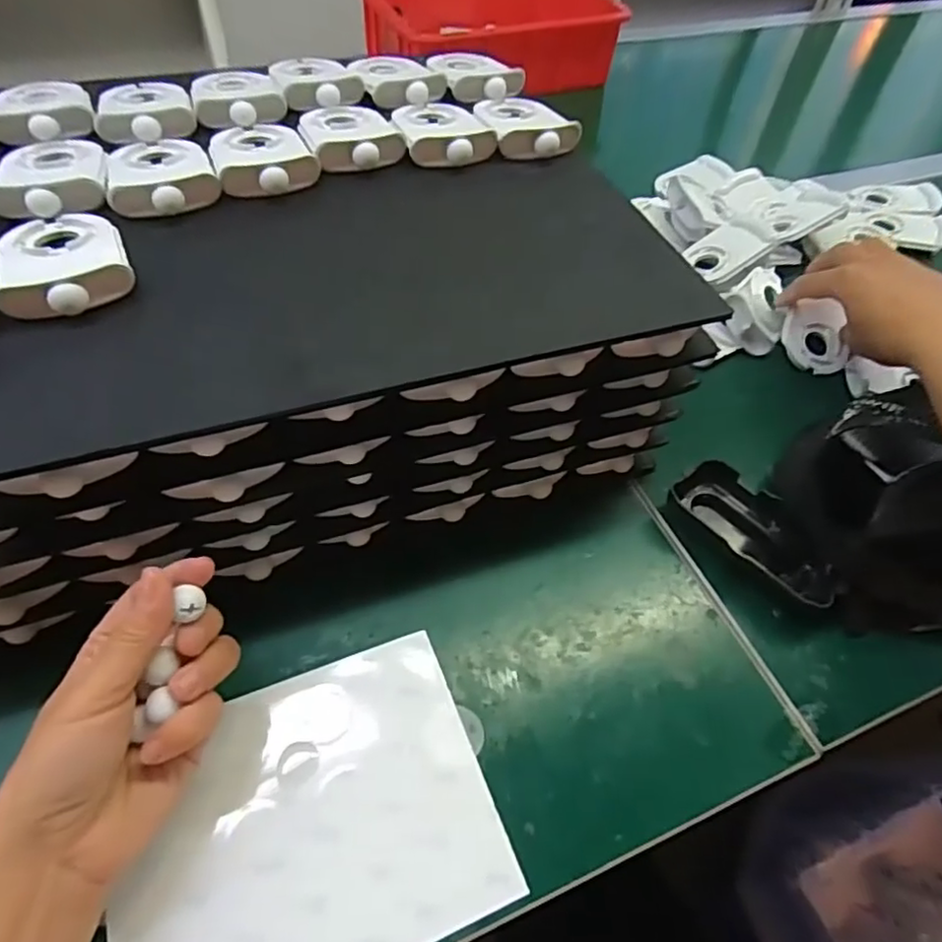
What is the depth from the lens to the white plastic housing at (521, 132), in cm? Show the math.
Edges: (473, 108), (581, 138)
Actual span across the view ≈ 7.9 cm
Apparent span = √((581 - 473)² + (138 - 108)²) = 112 px
Focal length ≈ 630 px
Distance = focal length × actual span / apparent span = 630 × 7.9 / 112 = 44.4 cm
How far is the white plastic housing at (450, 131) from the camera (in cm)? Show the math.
Edges: (402, 137), (493, 131)
Actual span across the view ≈ 6.2 cm
Apparent span = √((493 - 402)² + (137 - 131)²) = 91 px
Distance = focal length × actual span / apparent span = 630 × 6.2 / 91 = 42.9 cm
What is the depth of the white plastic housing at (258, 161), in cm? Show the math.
Edges: (214, 169), (316, 157)
Actual span across the view ≈ 6.4 cm
Apparent span = √((316 - 214)² + (169 - 157)²) = 103 px
Distance = focal length × actual span / apparent span = 630 × 6.4 / 103 = 39.1 cm
